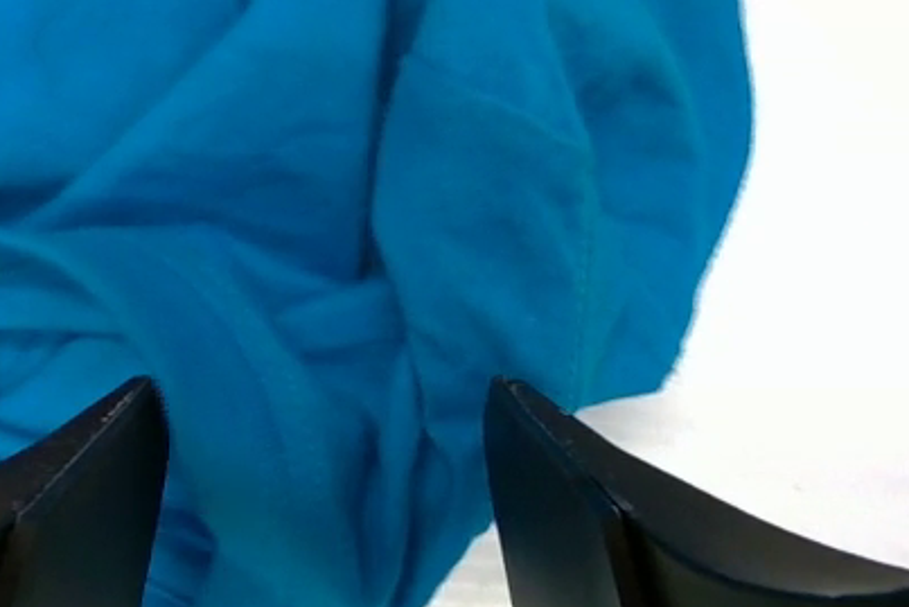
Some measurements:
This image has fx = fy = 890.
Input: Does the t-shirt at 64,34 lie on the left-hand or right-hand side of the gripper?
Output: For alignment with the t-shirt at 64,34, the direction of travel is left.
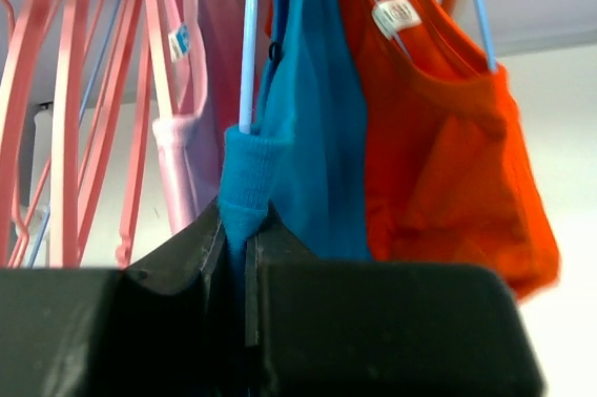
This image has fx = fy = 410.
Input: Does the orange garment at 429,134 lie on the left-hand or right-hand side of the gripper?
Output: For alignment with the orange garment at 429,134, the direction of travel is right.
